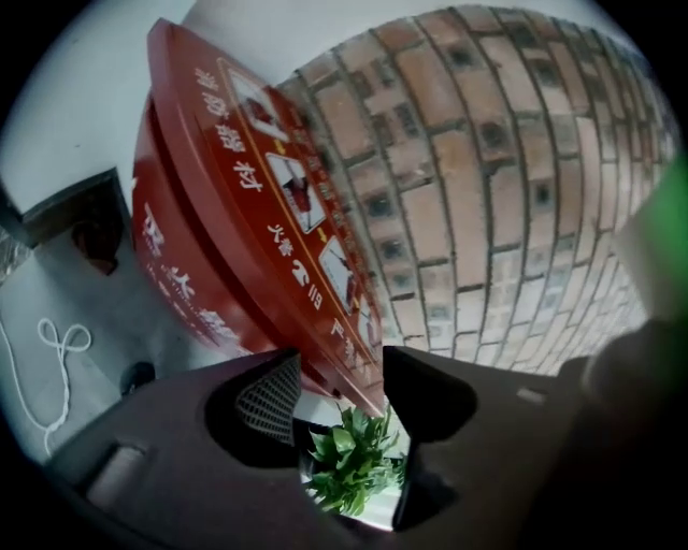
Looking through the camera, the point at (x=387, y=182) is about 19.8cm away.
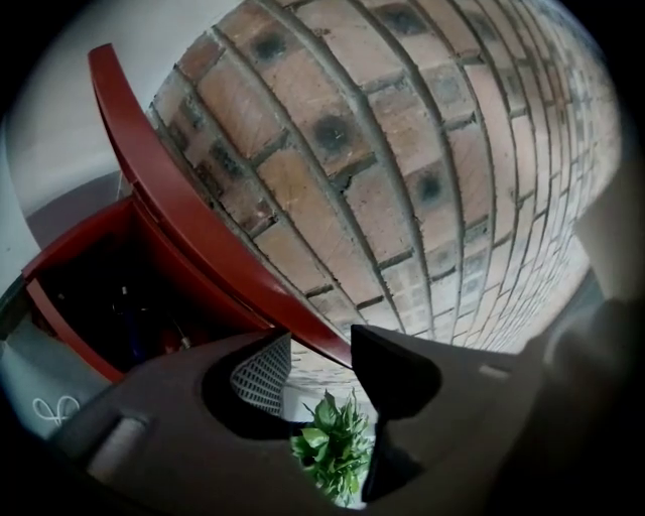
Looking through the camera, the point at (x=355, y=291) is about 22.0cm away.
